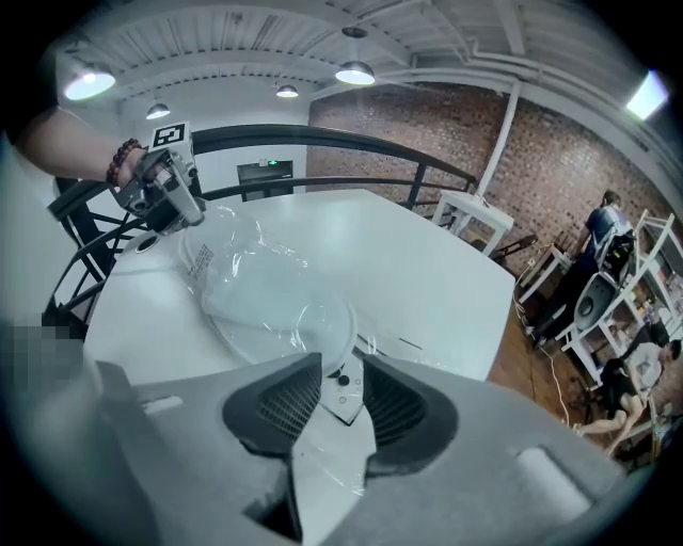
Pick the nearer of the spot at (386, 139) and the spot at (370, 240). -> The spot at (370, 240)
How far is the spot at (333, 169) from where the picture was taken? Give it in m. -> 3.73 m
If I'm looking through this camera, how far away is the spot at (440, 138)? Give it in m. -> 1.78 m
Of the spot at (239, 164) and the spot at (469, 205), which one is farther from the camera? -> The spot at (239, 164)
Report the depth value at the spot at (395, 343). Give it in m. -> 0.16 m
In three-dimensional space, how far apart are the spot at (469, 205) and the spot at (333, 169)? Give it in m. -> 3.80 m
